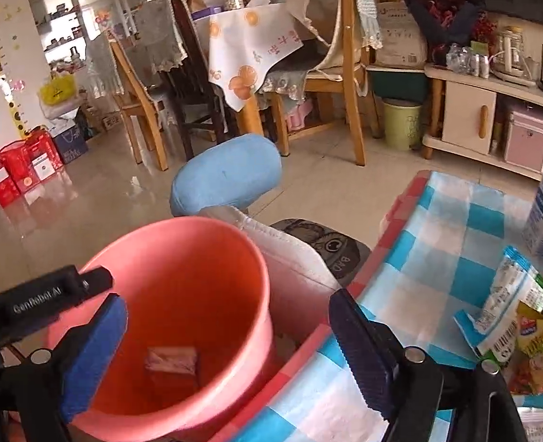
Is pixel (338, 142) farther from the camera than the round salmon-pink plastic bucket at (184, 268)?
yep
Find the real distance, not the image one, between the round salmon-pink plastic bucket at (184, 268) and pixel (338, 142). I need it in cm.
around 142.5 centimeters
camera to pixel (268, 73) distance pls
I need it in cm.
around 124.7 centimeters
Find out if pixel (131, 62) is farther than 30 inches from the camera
yep
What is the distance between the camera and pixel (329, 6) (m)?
around 1.118 meters
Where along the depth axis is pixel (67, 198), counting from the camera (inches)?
around 66.5 inches
